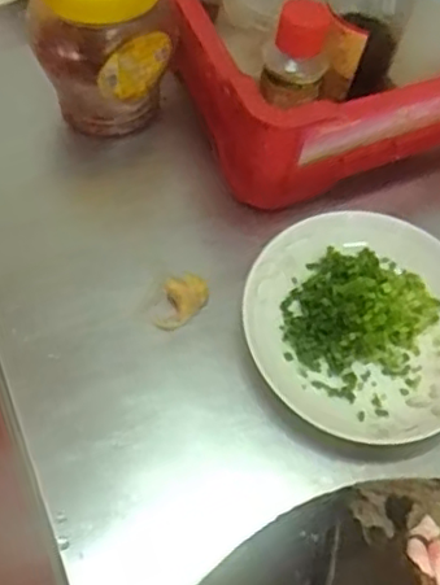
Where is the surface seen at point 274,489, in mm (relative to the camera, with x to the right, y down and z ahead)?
(36, 130, 520)

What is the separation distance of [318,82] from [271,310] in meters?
0.18

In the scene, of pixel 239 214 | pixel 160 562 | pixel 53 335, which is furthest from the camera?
pixel 239 214

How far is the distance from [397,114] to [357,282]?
14.7 cm

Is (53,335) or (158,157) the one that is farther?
(158,157)

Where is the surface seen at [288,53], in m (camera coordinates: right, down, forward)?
(0.051, -0.176, 0.536)

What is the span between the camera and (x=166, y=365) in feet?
1.85

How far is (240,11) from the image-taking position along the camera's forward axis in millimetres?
574

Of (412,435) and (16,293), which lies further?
(16,293)

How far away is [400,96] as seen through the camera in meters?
0.56

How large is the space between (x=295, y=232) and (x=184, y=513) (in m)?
0.22

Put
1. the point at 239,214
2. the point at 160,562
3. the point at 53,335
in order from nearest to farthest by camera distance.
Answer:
the point at 160,562
the point at 53,335
the point at 239,214

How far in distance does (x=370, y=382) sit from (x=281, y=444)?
81 mm

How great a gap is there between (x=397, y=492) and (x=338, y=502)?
0.130 feet

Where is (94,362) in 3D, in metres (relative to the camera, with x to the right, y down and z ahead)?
(-0.093, 0.050, 0.562)

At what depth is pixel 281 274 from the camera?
0.59 m

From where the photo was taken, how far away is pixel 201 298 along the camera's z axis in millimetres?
581

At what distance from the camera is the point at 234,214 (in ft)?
2.08

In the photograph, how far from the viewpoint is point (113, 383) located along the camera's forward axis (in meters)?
0.56

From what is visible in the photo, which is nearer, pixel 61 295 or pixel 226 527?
pixel 226 527

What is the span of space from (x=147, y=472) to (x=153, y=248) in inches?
7.05

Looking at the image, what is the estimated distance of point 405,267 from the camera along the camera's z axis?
1.970 feet

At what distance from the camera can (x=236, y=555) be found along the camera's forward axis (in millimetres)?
473
